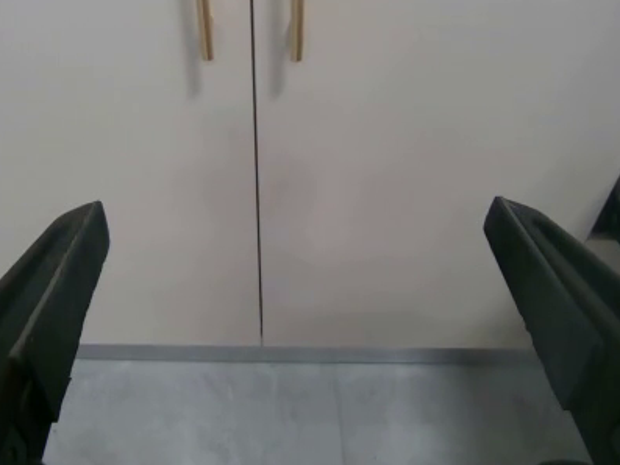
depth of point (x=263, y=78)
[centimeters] 51.3 centimeters
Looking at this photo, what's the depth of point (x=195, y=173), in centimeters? 58.2 centimeters
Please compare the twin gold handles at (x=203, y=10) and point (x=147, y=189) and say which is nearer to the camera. the twin gold handles at (x=203, y=10)
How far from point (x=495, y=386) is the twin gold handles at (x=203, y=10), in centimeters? 76.5 centimeters
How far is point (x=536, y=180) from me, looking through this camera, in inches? 24.1 inches
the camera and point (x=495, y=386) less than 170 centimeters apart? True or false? true
